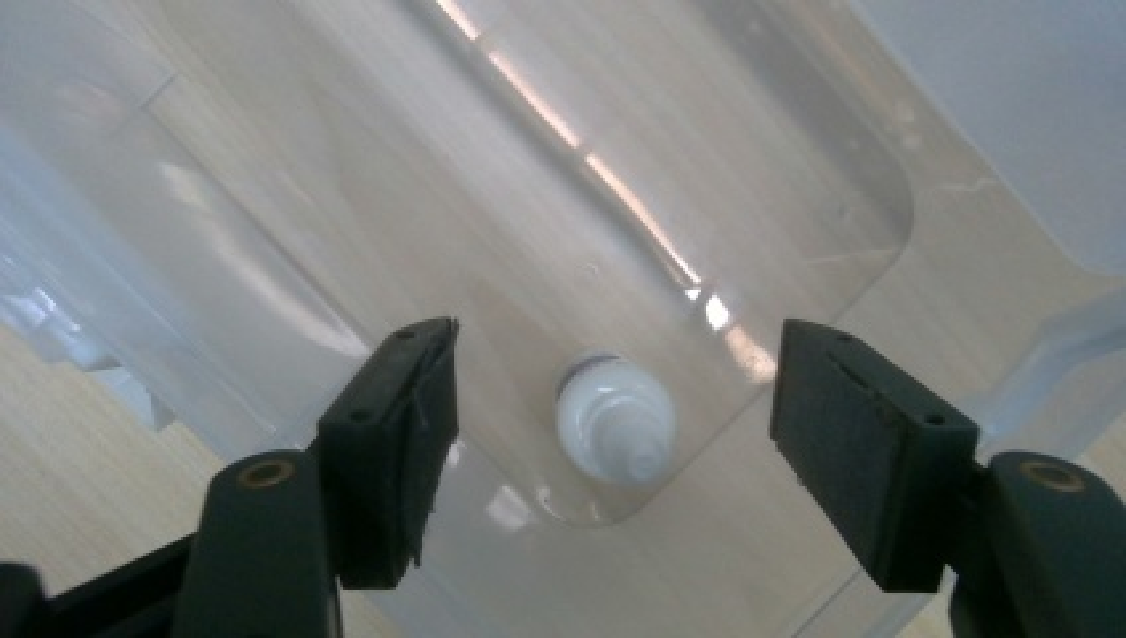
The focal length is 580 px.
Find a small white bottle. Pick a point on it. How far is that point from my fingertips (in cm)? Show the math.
Where the fingertips would meet: at (607, 352), depth ≈ 11.2 cm
Small white bottle: at (614, 416), depth ≈ 15.0 cm
Ahead = object depth - fingertip depth = 15.0 - 11.2 = 3.8 cm
Right of the fingertips ≈ 0.5 cm
Down from the fingertips ≈ 1.9 cm
Straight-line distance = √(ahead² + right² + down²) = √(3.8² + 0.5² + 1.9²) = 4.3 cm
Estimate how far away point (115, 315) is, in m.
0.107
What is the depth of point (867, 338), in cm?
20.9
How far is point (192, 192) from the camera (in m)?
0.190
